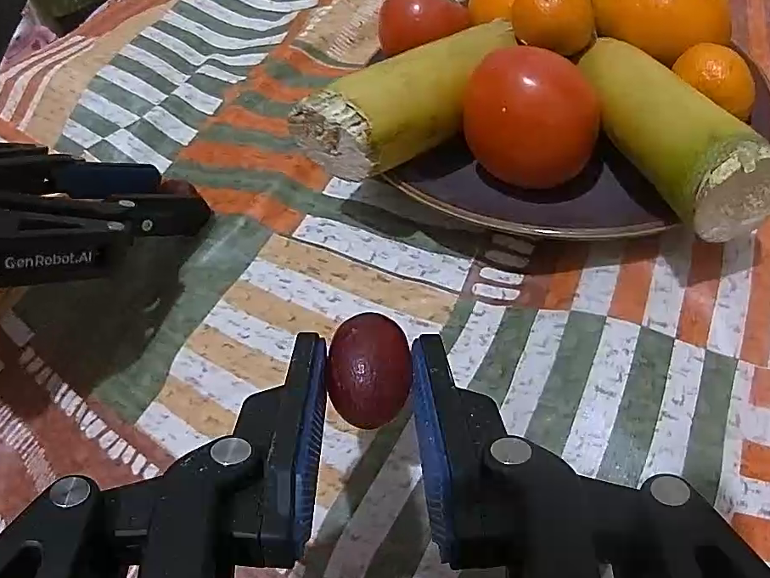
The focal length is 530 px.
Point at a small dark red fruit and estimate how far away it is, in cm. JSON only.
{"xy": [370, 354], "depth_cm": 11.6}
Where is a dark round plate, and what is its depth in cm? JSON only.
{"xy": [606, 204], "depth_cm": 17.1}
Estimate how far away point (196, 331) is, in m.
0.20
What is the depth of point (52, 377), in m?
0.20
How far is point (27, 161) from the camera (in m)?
0.21
